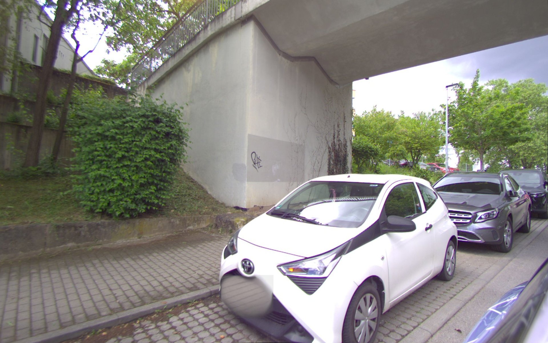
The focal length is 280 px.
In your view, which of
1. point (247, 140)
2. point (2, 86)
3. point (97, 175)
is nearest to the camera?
point (97, 175)

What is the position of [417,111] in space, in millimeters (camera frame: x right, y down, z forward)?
(9621, -3529, 18517)

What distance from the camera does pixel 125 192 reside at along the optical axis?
5.44m

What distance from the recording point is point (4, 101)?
346 inches

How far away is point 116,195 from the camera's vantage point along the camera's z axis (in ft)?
17.8

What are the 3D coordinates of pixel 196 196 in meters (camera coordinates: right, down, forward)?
(-1.98, 0.73, 7.65)

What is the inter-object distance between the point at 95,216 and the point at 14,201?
4.81 feet

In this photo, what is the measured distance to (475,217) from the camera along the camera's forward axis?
17.0 feet

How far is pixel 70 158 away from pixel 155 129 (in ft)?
5.25

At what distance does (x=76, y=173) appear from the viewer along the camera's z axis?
5355mm

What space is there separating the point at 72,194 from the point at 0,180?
2122mm

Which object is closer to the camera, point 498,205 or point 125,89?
point 498,205

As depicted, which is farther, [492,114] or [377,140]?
[492,114]

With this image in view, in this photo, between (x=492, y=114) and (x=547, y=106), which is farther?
(x=547, y=106)

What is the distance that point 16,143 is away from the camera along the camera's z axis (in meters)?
7.89

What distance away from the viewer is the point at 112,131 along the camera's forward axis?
5175 mm

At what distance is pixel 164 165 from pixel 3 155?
5405 millimetres

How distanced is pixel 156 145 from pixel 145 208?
1.36m

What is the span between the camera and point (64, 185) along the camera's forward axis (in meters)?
6.46

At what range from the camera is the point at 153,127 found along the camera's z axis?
5.70m

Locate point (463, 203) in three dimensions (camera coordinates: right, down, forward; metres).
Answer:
(3.69, 0.65, 5.42)

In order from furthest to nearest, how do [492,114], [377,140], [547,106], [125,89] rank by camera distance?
1. [547,106]
2. [492,114]
3. [377,140]
4. [125,89]

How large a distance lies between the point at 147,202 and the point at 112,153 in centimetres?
124
